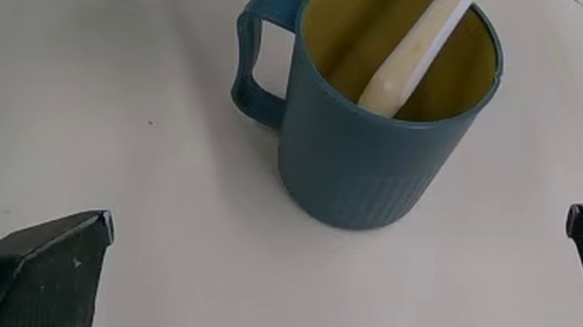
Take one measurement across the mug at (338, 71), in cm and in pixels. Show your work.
Actual span: about 10.0 cm
Edges: (246, 5), (450, 151)
Apparent span = sqrt((450 - 246)^2 + (151 - 5)^2) = 251 px
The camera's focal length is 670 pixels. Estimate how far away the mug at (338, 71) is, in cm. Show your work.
Distance from the camera = focal length * actual span / apparent span = 670 * 10.0 / 251 = 26.7 cm
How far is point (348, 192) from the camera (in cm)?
28.2
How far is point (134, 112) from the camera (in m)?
0.338
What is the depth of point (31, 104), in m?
0.333
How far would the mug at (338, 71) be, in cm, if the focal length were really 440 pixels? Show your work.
Distance from the camera = focal length * actual span / apparent span = 440 * 10.0 / 251 = 17.5 cm
